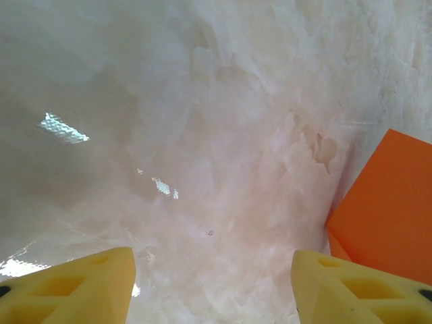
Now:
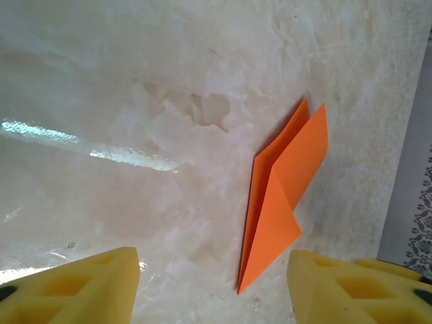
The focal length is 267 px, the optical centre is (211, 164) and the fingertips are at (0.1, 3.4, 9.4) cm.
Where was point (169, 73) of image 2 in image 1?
[310, 112]
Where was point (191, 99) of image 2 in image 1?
[316, 137]
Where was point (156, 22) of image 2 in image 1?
[314, 70]
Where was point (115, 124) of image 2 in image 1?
[268, 141]
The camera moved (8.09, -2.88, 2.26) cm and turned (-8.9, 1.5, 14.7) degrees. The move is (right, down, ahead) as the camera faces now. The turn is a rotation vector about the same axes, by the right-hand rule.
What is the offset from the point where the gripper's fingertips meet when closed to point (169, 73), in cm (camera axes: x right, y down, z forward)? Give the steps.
Same point in image 1: (310, 112)
Lens distortion: small
Without the rotation = (310, 112) rotated by (8.9, -1.5, -14.7) degrees = (285, 44)
Parallax in x = 285 - 169 = 116 px
Pixels from centre = 285 - 211 = 74 px
Depth = (focal length * move right - pixels from centre * move ahead) / parallax = (267 * 8.09 - 74 * 2.26) / 116 = (2160.03 - 167.24) / 116 = 1992.79 / 116 = 17.2 cm
Right of the camera = (x - centre x) * depth / focal length = (169 - 211) * 17.2 / 267 = -2.7 cm
Down from the camera = (y - centre y) * depth / focal length = (73 - 164) * 17.2 / 267 = -5.9 cm
From the fingertips = (right, down, depth) - fingertips = (-2.7, -5.9, 17.2) - (0.1, 3.4, 9.4) = (-2.8, -9.3, 7.8) cm
Between the fingers? no
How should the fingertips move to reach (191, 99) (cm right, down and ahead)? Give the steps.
Same point in image 1: (316, 137)
Lens distortion: small
Without the rotation = (316, 137) rotated by (8.9, -1.5, -14.7) degrees = (296, 69)
Parallax in x = 296 - 191 = 105 px
Pixels from centre = 296 - 211 = 85 px
Depth = (focal length * move right - pixels from centre * move ahead) / parallax = (267 * 8.09 - 85 * 2.26) / 105 = (2160.03 - 192.1) / 105 = 1967.93 / 105 = 18.7 cm
Right of the camera = (x - centre x) * depth / focal length = (191 - 211) * 18.7 / 267 = -1.4 cm
Down from the camera = (y - centre y) * depth / focal length = (99 - 164) * 18.7 / 267 = -4.6 cm
From the fingertips = (right, down, depth) - fingertips = (-1.4, -4.6, 18.7) - (0.1, 3.4, 9.4) = (-1.5, -8.0, 9.3) cm
Between the fingers? no
